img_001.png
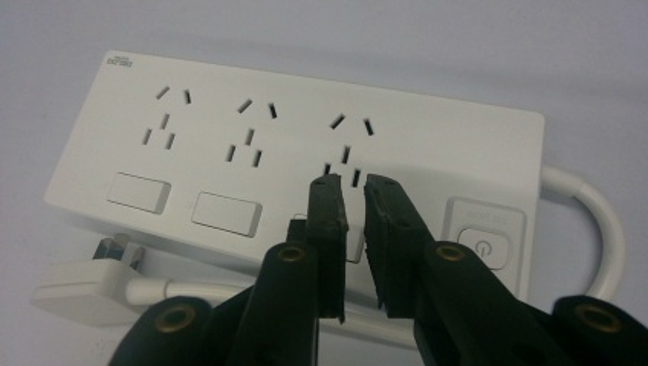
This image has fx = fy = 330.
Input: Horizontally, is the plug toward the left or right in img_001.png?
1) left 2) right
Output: 1
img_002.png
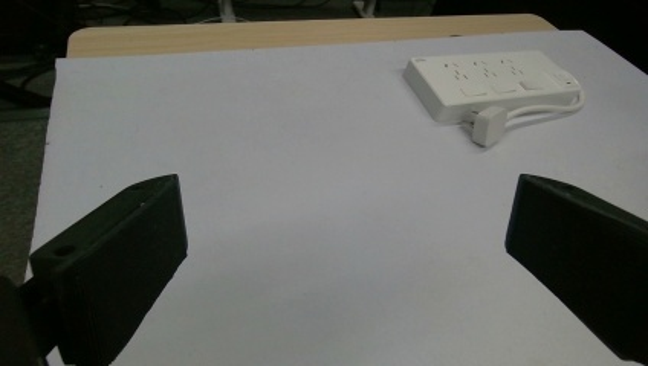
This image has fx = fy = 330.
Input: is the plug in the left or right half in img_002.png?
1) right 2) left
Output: 1
